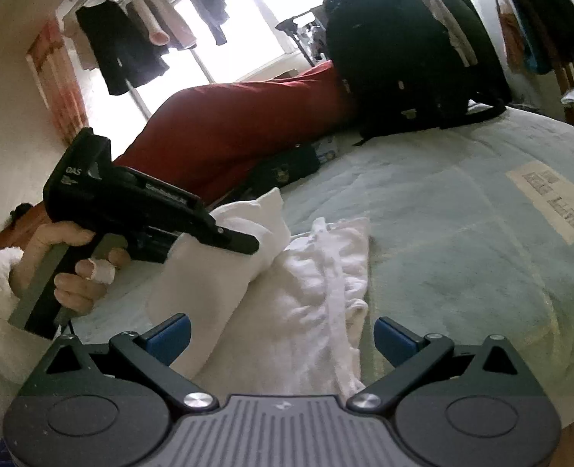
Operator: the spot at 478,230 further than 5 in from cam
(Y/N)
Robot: Y
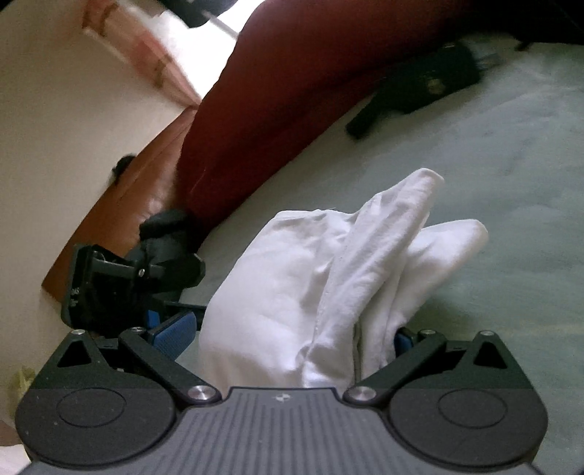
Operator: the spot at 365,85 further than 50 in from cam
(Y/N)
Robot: N
